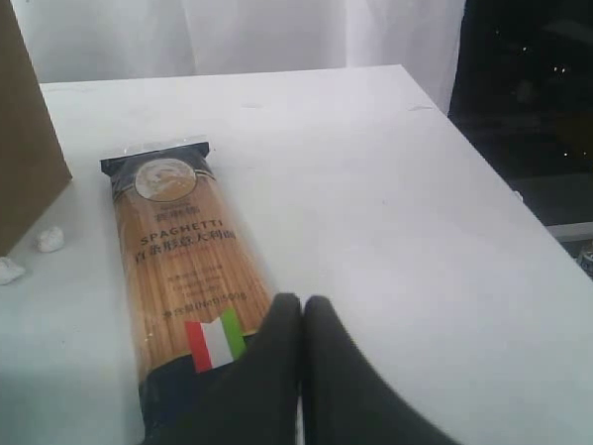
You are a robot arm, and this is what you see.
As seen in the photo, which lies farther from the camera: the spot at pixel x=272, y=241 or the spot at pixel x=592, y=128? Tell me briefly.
The spot at pixel x=592, y=128, by depth.

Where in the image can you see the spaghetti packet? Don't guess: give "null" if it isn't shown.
x=179, y=263

